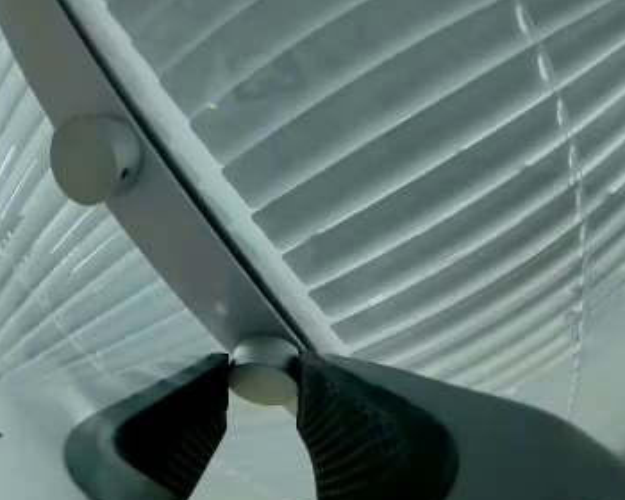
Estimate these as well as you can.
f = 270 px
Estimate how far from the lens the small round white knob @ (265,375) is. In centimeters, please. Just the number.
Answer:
10.4
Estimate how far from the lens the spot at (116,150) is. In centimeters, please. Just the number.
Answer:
6.6
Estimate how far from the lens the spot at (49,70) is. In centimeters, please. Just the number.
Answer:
6.5
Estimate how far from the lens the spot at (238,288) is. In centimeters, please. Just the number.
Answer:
10.1
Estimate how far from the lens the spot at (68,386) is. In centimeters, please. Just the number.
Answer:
18.9
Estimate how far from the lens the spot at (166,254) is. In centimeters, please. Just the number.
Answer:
9.4
